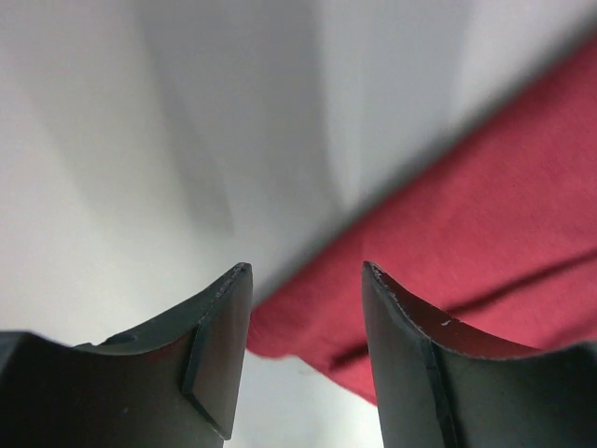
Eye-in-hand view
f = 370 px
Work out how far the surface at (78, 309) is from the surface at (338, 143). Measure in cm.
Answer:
~18 cm
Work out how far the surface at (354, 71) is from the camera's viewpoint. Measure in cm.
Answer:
~12 cm
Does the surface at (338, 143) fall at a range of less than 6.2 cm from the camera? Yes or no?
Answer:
No
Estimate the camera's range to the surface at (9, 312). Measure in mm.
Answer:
~216 mm
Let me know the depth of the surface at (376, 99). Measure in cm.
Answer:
~12 cm
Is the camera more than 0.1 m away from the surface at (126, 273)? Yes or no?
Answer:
Yes
